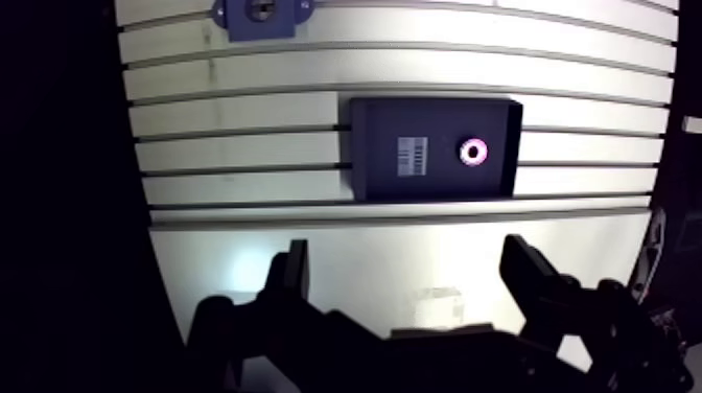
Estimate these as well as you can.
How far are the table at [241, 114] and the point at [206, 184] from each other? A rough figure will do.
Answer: ~11 centimetres
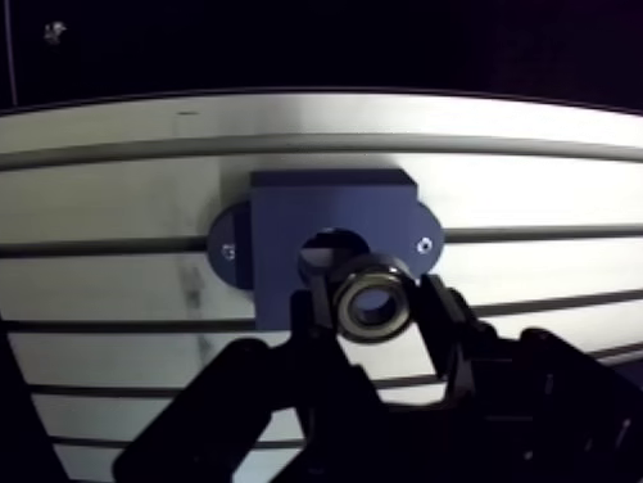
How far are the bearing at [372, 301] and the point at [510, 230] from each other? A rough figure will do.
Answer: ~13 centimetres
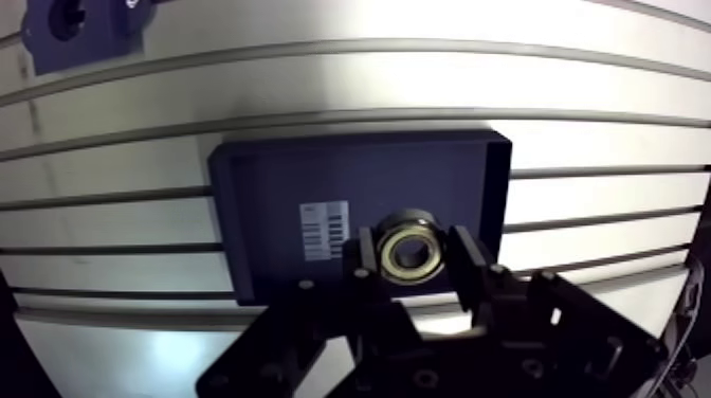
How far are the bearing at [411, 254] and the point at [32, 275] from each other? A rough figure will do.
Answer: ~39 centimetres
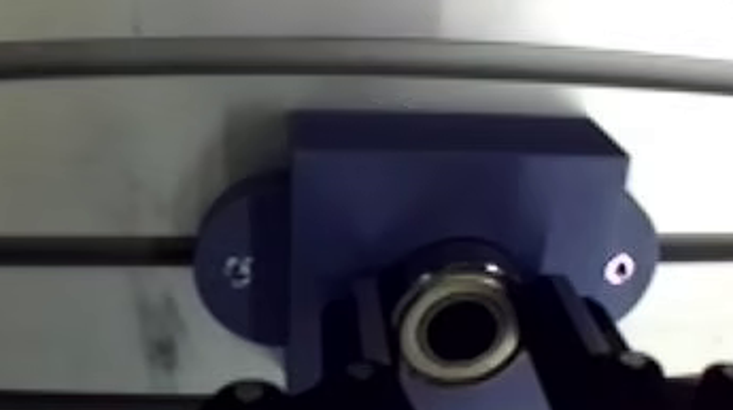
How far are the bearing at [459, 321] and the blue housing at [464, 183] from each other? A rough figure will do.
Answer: ~3 centimetres
